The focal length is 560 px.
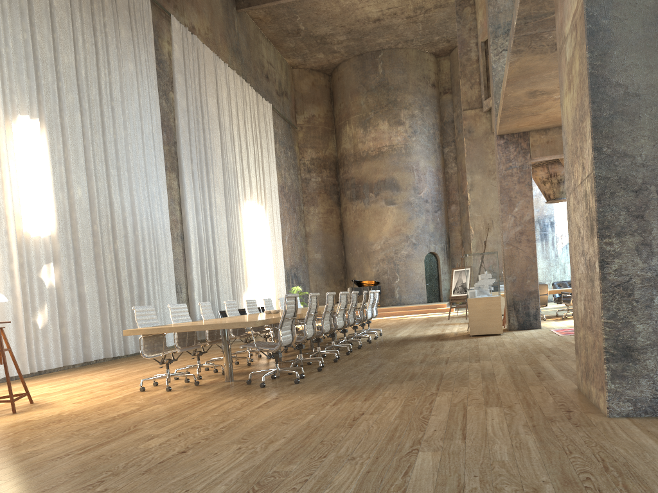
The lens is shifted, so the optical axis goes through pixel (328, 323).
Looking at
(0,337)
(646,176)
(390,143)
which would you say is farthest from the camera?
(390,143)

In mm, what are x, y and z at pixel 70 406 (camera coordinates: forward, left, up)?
(6036, 2764, -897)

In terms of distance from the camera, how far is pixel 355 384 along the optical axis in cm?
599

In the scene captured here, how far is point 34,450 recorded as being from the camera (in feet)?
13.6

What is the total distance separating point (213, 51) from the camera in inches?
693

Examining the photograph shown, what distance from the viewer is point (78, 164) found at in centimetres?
1087

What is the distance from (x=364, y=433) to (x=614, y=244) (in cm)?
206

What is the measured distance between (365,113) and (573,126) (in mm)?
22251

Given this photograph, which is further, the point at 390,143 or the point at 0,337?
the point at 390,143

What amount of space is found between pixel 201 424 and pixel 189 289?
10.9 meters

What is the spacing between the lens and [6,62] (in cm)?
933

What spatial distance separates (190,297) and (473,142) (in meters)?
10.1

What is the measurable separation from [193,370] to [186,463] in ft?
17.3

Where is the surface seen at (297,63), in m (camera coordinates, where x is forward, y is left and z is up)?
(25.47, 1.41, 11.69)

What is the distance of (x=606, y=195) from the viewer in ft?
12.1

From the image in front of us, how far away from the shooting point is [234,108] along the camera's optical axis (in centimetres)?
1855

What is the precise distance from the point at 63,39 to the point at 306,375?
8.52 metres

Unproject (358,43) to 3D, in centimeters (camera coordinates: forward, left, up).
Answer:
(2393, -124, 1183)

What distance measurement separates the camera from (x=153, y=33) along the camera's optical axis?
13.9m

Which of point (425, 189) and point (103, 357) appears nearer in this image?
point (103, 357)

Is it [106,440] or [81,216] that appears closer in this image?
[106,440]

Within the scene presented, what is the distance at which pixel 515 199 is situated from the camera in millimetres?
11066

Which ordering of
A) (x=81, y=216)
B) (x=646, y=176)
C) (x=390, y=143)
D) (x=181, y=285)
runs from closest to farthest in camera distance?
(x=646, y=176)
(x=81, y=216)
(x=181, y=285)
(x=390, y=143)
